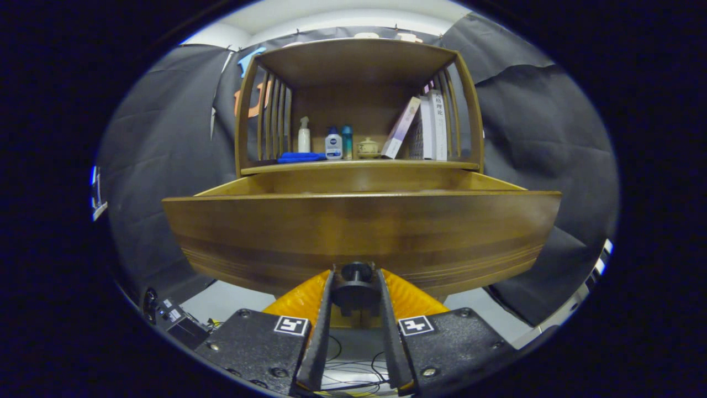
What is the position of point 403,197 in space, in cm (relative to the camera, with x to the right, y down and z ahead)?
(3.2, -0.4, 12.6)

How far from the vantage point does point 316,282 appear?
0.379 ft

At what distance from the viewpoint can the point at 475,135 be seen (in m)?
0.306

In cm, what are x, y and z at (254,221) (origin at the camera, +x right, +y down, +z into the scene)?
(-8.6, 1.9, 12.8)

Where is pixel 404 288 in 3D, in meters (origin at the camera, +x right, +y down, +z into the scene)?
(0.032, 0.068, 0.106)

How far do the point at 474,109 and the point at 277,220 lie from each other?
0.443m

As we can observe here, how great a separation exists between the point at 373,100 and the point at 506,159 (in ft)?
2.376

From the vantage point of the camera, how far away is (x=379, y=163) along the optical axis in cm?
32.7

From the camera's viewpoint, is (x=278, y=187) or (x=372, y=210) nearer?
(x=372, y=210)

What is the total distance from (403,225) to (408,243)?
20 mm

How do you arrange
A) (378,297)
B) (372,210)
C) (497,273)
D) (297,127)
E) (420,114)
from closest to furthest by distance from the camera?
(378,297), (372,210), (497,273), (420,114), (297,127)

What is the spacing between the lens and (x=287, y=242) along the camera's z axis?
13.5 cm

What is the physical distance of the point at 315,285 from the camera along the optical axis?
0.111 meters

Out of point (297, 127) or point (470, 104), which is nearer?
point (470, 104)

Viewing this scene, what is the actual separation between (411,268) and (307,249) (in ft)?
0.305

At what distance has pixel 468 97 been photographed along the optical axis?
0.943 ft

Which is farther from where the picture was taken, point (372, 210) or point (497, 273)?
point (497, 273)

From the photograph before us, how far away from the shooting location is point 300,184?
0.384m

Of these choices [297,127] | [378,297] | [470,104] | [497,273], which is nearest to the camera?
[378,297]

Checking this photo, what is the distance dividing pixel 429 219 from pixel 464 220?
35 mm

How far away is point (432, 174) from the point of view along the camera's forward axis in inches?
14.43

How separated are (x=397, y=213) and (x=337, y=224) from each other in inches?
1.81

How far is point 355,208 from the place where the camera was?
0.418ft
